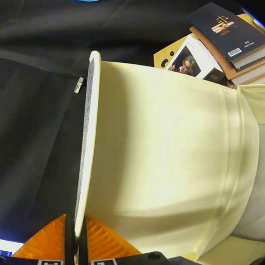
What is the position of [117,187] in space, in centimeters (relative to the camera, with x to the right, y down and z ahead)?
(-1.2, 5.7, 14.6)

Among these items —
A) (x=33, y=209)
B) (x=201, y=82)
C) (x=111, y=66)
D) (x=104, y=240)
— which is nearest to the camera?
(x=104, y=240)

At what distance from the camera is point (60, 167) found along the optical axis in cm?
71.5

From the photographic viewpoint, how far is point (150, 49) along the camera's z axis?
0.730m

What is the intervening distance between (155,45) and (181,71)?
0.366 meters

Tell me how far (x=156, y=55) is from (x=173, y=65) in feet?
1.009

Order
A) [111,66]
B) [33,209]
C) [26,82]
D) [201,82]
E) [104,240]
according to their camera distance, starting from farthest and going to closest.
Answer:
[26,82] > [33,209] > [201,82] > [111,66] > [104,240]

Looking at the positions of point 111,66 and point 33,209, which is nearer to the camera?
point 111,66

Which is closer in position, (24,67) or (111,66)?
(111,66)

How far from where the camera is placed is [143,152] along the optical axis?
157mm

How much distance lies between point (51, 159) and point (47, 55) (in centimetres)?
66.2

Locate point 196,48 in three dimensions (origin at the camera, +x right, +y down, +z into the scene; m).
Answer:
(0.192, -0.247, 0.361)

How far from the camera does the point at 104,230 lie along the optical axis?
9.9cm

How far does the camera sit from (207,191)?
187mm

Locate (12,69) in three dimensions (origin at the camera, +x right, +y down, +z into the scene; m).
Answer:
(-0.614, -0.435, 0.685)

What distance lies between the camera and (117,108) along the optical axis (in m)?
0.151

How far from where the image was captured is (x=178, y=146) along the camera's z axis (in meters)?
0.172

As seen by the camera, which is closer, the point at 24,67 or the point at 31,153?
the point at 31,153

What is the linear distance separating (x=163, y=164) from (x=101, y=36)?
2.465 feet

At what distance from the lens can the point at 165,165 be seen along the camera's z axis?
16.5cm

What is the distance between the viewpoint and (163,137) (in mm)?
165

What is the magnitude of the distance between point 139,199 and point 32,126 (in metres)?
0.722

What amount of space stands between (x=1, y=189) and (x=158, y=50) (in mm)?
1060
